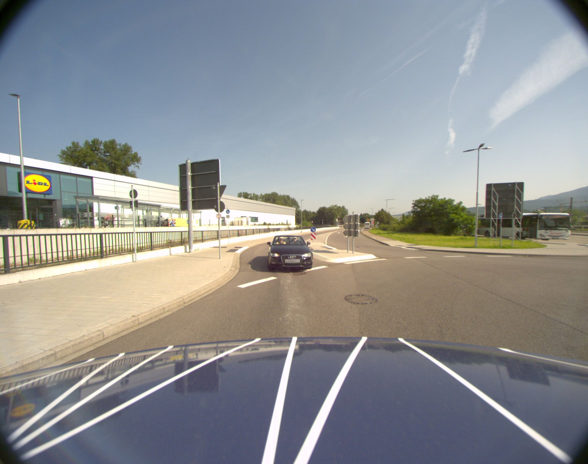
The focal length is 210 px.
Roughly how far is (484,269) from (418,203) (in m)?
32.6

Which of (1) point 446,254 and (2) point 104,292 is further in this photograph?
(1) point 446,254

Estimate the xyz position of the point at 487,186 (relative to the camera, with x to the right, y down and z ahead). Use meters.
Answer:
(19.73, -4.95, 21.19)

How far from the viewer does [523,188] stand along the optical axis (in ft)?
67.3

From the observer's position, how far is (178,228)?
25.6 metres

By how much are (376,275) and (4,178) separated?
32.2 metres

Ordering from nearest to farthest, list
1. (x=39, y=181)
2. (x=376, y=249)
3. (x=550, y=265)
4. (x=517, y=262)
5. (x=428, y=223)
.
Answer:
(x=550, y=265) < (x=517, y=262) < (x=376, y=249) < (x=39, y=181) < (x=428, y=223)

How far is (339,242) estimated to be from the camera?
26730 millimetres

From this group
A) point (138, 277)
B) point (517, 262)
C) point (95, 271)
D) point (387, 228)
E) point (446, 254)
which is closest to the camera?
point (138, 277)

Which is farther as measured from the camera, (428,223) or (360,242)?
(428,223)

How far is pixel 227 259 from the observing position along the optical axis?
436 inches

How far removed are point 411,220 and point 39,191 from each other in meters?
55.5

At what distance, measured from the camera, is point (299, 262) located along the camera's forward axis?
8012 millimetres

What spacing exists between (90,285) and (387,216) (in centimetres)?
6629

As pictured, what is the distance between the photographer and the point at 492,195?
2108cm

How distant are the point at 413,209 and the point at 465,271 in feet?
114

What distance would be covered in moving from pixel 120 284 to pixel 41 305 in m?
1.70

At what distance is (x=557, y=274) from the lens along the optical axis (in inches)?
315

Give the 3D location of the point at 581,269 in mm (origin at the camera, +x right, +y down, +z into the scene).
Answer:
(12690, 1553, 9134)

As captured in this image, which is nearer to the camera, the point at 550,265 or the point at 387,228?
the point at 550,265

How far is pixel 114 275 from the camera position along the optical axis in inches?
277

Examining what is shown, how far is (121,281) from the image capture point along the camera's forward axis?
642 centimetres

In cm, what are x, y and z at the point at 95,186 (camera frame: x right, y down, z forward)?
(-2384, -577, 2469)
